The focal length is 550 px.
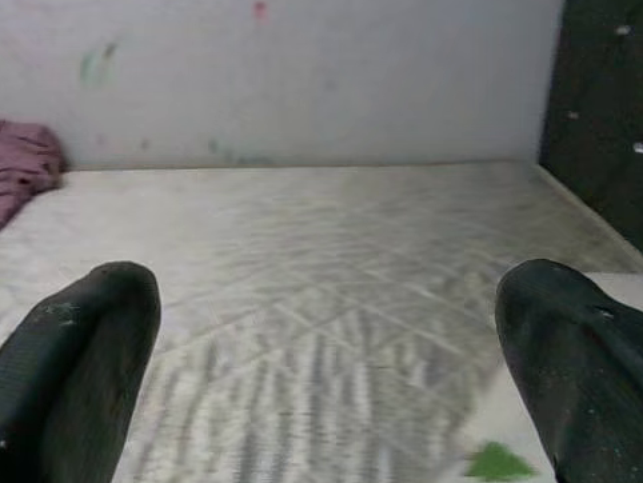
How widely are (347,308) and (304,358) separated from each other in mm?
128

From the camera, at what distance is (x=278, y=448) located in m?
0.58

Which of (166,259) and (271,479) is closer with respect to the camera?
(271,479)

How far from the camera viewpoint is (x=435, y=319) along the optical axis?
31.02 inches

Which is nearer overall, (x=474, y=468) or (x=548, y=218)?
(x=474, y=468)

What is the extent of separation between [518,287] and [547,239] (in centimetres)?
97.9

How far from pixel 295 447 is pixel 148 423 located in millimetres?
173

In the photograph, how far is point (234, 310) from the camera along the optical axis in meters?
0.82

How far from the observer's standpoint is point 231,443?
582mm

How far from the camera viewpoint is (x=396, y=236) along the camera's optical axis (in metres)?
1.02

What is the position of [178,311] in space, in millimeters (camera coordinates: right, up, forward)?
(-218, -106, 814)

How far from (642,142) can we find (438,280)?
42.5cm

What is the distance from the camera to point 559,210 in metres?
1.11

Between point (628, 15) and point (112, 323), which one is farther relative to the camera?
point (628, 15)

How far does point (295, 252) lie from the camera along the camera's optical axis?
97.1cm

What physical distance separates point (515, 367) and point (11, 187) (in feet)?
4.36

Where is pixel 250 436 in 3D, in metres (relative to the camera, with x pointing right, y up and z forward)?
(-0.079, -0.216, 0.592)

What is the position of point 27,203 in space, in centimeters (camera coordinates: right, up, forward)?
(-66.6, 8.6, 120.3)

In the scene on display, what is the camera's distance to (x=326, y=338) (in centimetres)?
75.3

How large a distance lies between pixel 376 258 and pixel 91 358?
891 mm

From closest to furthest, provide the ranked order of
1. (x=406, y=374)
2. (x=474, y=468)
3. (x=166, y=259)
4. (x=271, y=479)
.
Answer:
1. (x=474, y=468)
2. (x=271, y=479)
3. (x=406, y=374)
4. (x=166, y=259)

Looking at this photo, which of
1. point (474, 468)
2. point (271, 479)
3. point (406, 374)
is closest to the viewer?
point (474, 468)

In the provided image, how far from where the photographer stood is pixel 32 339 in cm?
6.7
